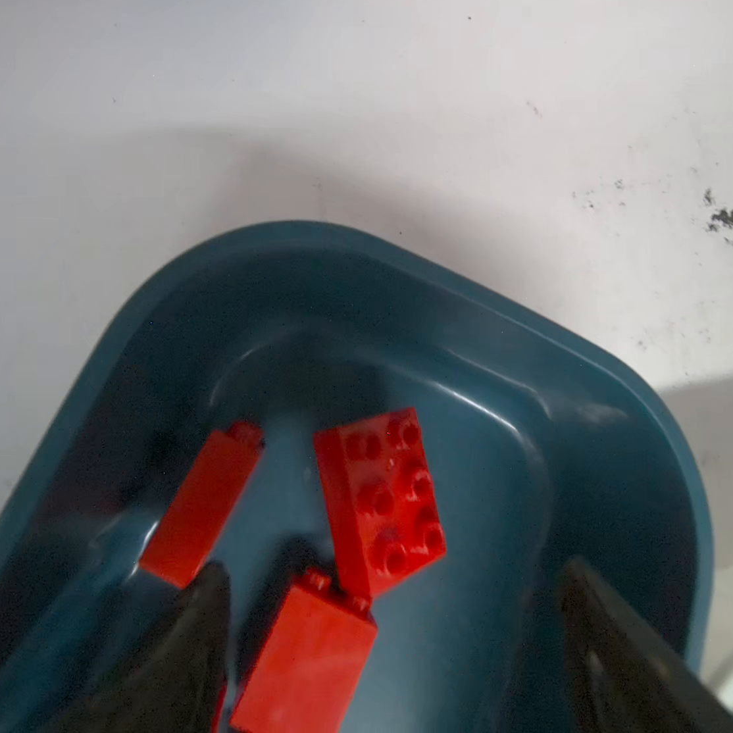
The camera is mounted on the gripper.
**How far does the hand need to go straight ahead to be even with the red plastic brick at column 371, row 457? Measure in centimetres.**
About 5.0 centimetres, forward only.

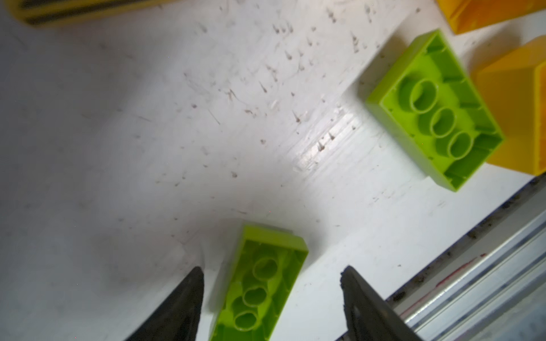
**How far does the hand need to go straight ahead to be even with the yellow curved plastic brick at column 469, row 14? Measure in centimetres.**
About 3.4 centimetres, forward only.

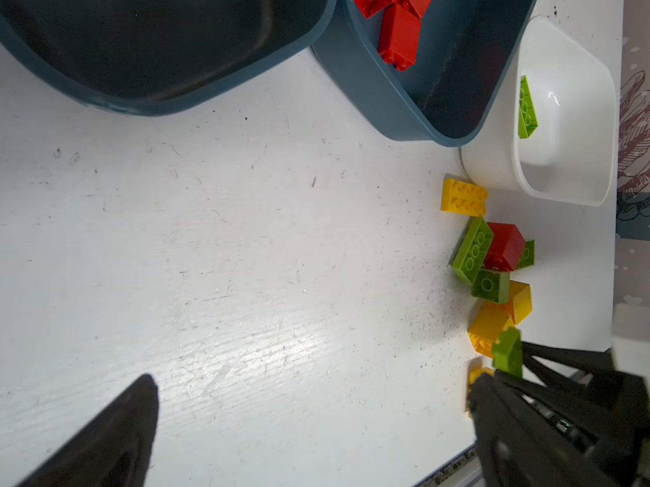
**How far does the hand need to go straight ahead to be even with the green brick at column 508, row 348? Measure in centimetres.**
About 14.8 centimetres, forward only.

